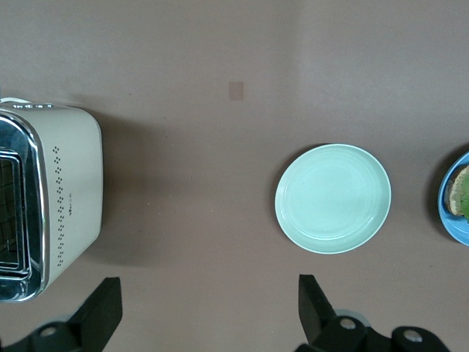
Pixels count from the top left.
the depth move for the pale mint-green plate seen at <333, 193> to reach the toaster, relative to the camera, is closer
Since the pale mint-green plate seen at <333, 193> won't move, the toaster must go to the right in the image to meet it.
